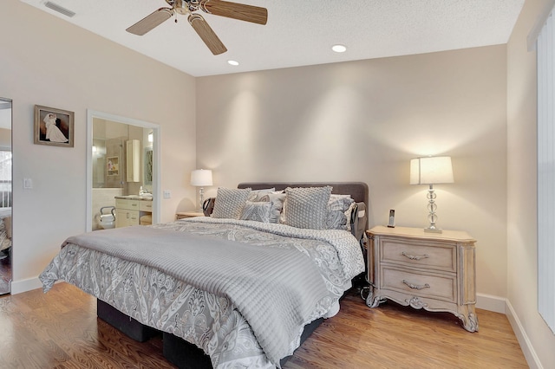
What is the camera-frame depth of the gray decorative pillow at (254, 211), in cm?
308.6
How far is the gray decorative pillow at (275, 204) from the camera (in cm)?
320.1
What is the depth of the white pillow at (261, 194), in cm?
348.6
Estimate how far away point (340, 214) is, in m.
2.859
